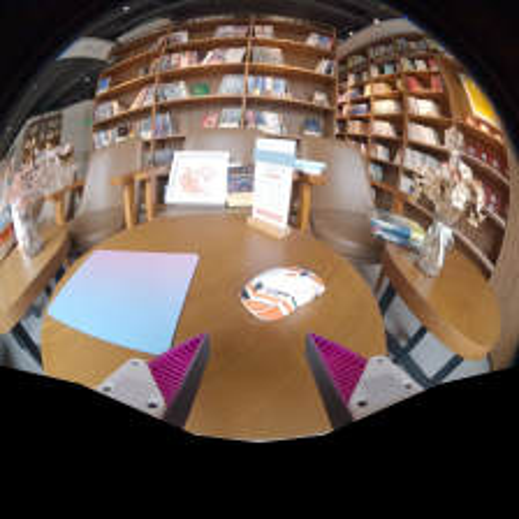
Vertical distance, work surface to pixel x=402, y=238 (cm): 2
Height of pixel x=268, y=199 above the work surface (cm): 7
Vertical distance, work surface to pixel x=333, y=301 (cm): 0
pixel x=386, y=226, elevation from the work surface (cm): 4
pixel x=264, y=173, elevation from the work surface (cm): 13
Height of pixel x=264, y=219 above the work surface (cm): 2
